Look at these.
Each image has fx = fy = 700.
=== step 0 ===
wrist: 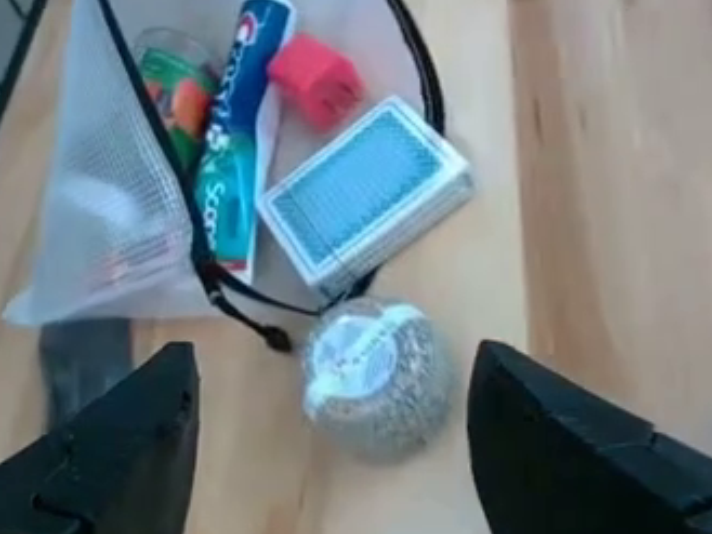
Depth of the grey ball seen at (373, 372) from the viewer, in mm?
272
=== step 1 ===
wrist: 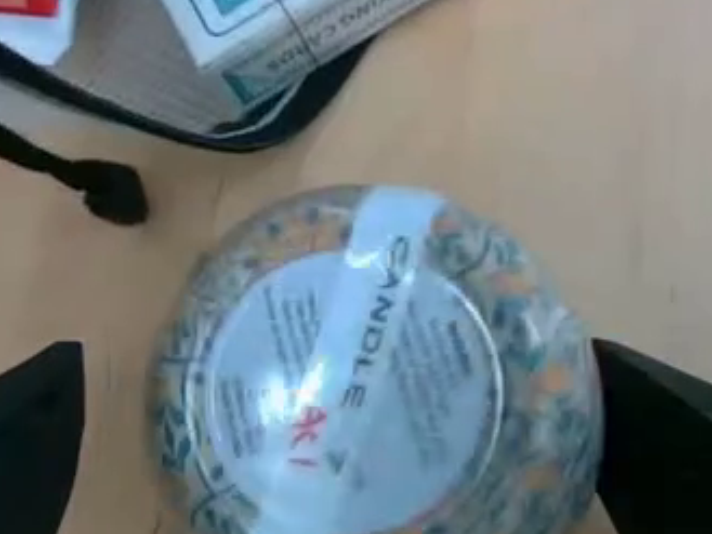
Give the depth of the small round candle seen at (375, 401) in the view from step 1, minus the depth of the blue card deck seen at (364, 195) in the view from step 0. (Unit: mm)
-252
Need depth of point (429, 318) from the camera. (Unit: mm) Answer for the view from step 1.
91
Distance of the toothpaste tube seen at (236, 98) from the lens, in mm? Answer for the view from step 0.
379
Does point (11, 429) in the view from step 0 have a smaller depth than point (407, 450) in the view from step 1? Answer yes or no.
no
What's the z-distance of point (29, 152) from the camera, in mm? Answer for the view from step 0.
498
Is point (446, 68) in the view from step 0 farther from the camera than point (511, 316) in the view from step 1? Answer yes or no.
yes
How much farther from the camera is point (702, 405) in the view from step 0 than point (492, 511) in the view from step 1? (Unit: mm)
179
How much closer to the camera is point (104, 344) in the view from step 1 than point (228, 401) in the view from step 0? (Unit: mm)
198
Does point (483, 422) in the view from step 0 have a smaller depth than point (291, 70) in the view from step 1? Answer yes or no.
yes
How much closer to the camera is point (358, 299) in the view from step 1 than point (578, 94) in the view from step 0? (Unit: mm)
256
